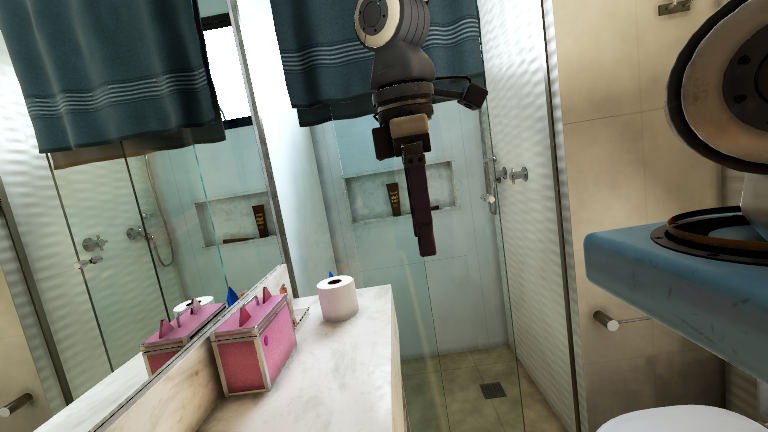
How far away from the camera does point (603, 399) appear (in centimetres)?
119.4

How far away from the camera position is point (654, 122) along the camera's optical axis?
1.052m

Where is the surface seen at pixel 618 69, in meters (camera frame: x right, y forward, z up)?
(0.730, 1.031, 0.456)

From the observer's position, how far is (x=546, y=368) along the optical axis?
5.022 ft

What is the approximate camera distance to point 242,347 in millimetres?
638

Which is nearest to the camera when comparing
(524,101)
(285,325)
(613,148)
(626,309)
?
(285,325)

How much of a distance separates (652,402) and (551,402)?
438 millimetres

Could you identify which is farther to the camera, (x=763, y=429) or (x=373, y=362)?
(x=763, y=429)

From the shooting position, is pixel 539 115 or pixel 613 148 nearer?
pixel 613 148

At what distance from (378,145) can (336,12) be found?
2.974 feet

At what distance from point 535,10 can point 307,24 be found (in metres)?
0.761

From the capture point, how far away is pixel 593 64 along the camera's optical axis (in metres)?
1.030

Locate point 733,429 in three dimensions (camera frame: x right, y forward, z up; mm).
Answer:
(871, 825, -532)

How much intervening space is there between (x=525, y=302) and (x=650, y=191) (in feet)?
2.618

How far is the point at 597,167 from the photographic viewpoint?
42.34 inches

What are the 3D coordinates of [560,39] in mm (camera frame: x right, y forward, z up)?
(545, 1021, 545)

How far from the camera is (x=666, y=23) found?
101.0cm

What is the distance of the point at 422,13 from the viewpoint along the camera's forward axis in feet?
1.149

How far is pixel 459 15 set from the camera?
3.437ft

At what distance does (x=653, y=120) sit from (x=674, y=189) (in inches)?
9.36

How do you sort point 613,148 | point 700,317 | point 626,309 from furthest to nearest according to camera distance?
point 626,309
point 613,148
point 700,317

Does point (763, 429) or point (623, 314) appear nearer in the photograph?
point (763, 429)

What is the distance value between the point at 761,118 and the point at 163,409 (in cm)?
72.5
